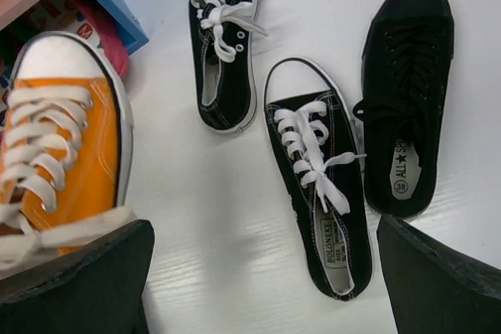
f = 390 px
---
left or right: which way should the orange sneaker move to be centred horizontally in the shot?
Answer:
Right.
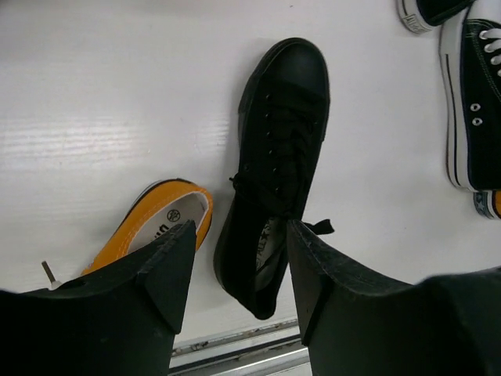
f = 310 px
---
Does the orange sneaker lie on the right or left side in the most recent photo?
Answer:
Left.
